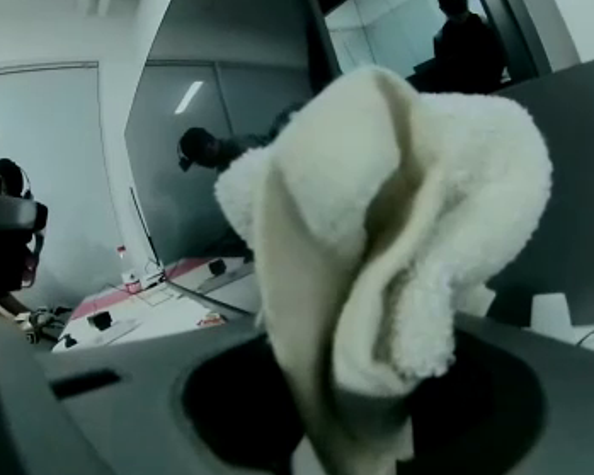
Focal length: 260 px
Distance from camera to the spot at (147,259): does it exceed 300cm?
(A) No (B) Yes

(A) No

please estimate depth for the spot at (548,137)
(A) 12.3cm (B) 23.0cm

(A) 12.3cm

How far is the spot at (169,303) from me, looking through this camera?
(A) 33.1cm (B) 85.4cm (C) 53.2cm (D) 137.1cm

(B) 85.4cm

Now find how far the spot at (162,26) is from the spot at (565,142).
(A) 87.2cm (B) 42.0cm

(B) 42.0cm

